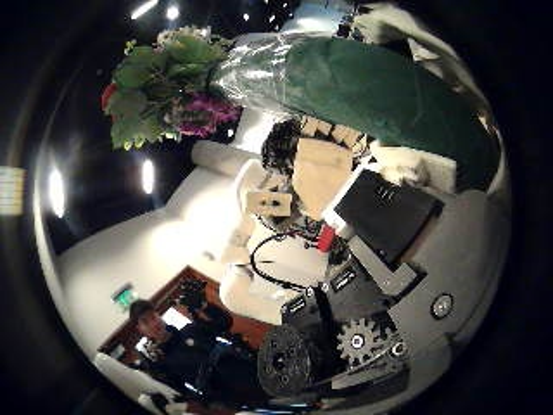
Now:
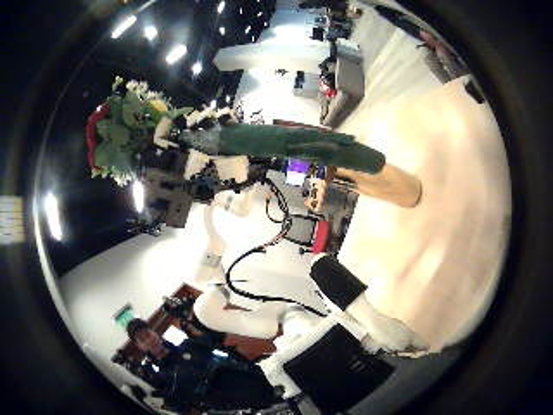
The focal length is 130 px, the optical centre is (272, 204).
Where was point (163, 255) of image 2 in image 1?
[169, 234]
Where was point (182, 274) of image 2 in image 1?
[187, 254]
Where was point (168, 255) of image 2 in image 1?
[174, 234]
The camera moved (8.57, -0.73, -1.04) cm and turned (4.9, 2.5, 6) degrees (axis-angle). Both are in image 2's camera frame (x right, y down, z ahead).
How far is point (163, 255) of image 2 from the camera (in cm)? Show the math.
In image 1: (169, 234)
Lens distortion: too large to triangulate
Depth by eye ~ 175.1 cm
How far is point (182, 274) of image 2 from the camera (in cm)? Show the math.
In image 1: (187, 254)
Lens distortion: too large to triangulate
Depth by eye ~ 155.7 cm
